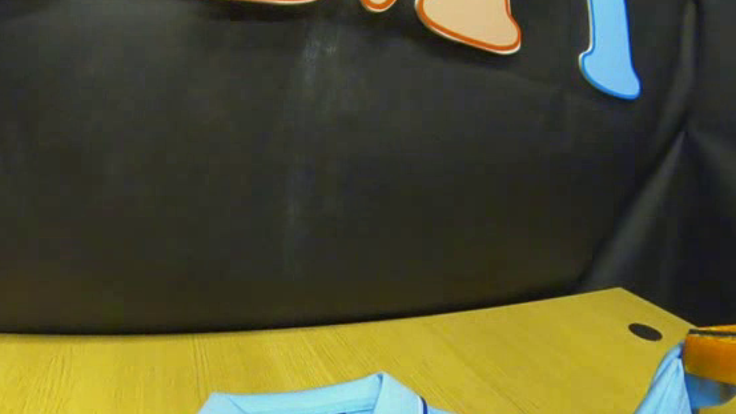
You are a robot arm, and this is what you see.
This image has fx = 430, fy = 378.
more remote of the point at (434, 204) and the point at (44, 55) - The point at (434, 204)
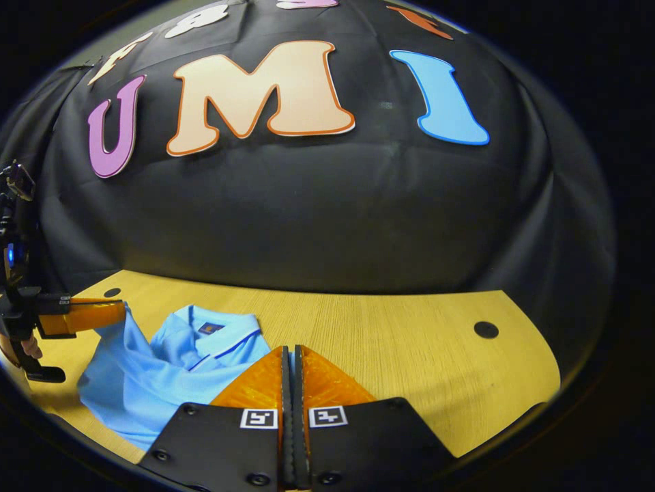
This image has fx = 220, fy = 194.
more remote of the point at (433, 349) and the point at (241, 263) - The point at (241, 263)
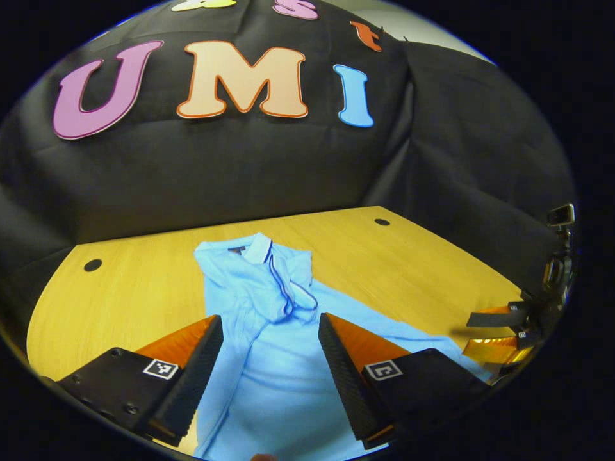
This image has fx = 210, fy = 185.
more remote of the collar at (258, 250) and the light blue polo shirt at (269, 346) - The collar
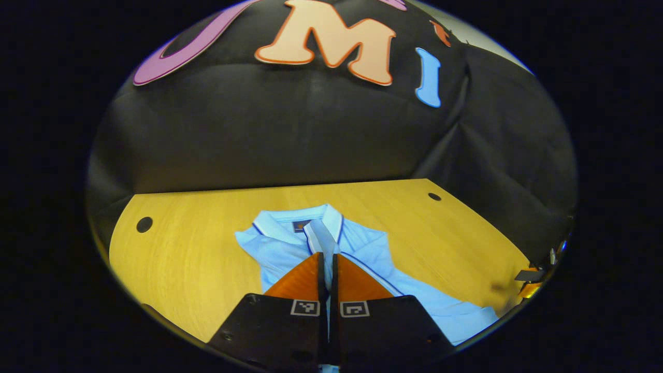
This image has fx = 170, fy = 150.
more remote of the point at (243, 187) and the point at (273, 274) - The point at (243, 187)
